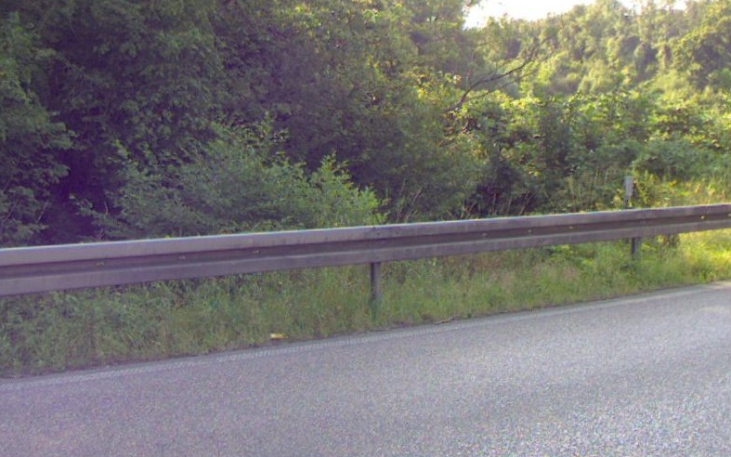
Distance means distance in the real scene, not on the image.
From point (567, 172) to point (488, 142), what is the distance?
2.75 metres

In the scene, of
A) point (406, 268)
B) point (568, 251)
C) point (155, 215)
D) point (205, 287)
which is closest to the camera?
point (205, 287)

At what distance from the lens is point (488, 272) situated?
31.2 ft

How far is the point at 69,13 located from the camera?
602 inches

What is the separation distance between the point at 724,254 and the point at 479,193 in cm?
1202

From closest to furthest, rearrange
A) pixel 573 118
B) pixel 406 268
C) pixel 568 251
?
pixel 406 268 → pixel 568 251 → pixel 573 118

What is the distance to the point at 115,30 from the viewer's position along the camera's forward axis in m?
15.0

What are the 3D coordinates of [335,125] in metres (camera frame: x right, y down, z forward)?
(-0.60, -1.96, 18.10)

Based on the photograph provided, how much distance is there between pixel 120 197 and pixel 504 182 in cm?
1223

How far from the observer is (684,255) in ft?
37.7

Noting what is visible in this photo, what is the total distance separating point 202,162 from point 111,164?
286 centimetres

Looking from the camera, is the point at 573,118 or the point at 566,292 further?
the point at 573,118

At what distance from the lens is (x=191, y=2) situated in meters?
14.9

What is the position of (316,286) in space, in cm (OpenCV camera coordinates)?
(-44, 47, 794)

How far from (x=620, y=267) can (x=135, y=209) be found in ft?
18.6

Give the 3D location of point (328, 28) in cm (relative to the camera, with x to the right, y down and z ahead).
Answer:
(-71, -359, 1696)

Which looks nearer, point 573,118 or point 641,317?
point 641,317

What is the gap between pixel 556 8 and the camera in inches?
991

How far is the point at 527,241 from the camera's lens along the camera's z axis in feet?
34.9

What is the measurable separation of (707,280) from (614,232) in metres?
1.03

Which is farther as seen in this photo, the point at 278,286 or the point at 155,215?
the point at 155,215

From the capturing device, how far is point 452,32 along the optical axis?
26614 mm

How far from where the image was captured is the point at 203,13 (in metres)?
17.6
